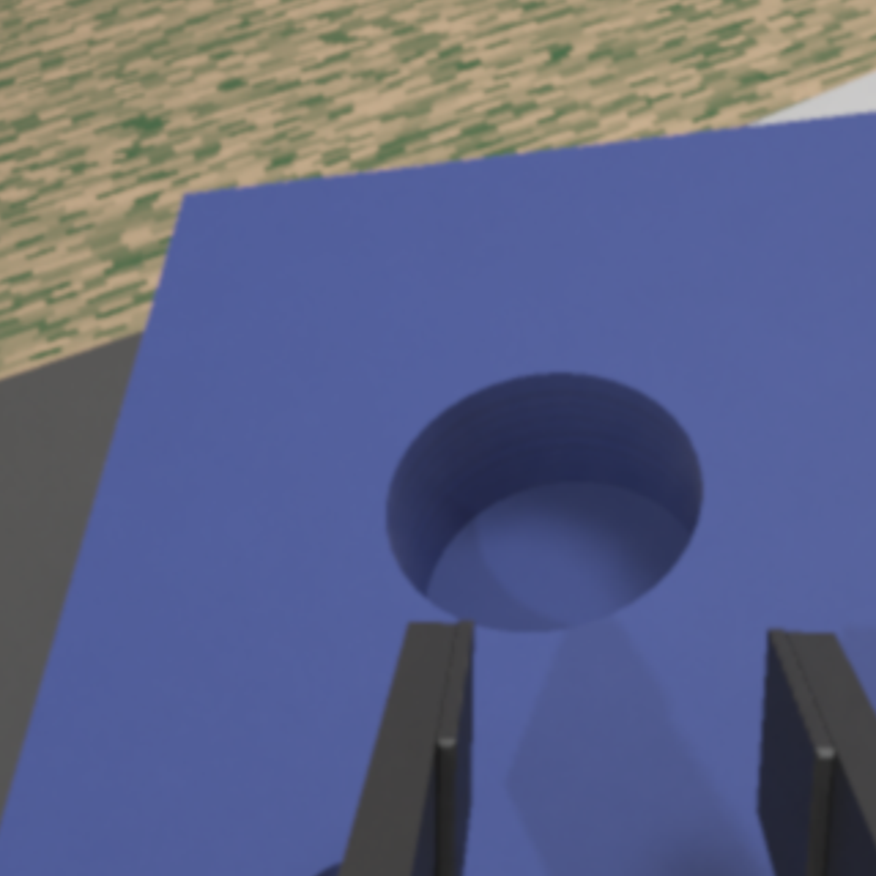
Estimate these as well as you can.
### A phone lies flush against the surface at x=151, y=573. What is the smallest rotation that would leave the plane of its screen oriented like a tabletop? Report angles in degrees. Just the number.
0

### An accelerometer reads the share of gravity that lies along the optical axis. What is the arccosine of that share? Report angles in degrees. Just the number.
41

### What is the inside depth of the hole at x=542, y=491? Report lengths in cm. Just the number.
2

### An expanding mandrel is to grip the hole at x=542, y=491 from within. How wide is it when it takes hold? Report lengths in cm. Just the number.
4

